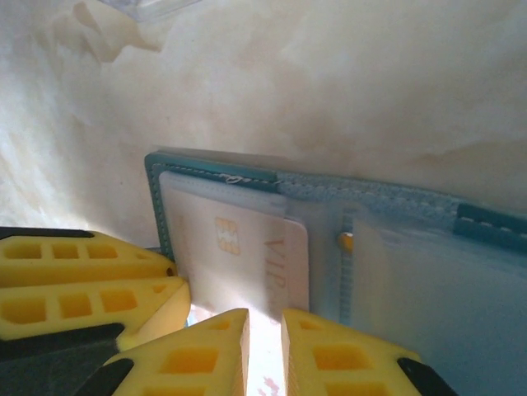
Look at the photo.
Input: For a student exercise: find the displacement, in the gripper frame, from the fingertips to the card holder at (361, 288). (in inches) No need to be exact.
Output: right 1 inch; up 1 inch; back 0 inches
Input: the depth at the pale credit card (inches)? No need to be exact.
Output: about 4 inches
Input: My camera shows the pale credit card; should I move up or down in this frame to point straight at it?
Output: up
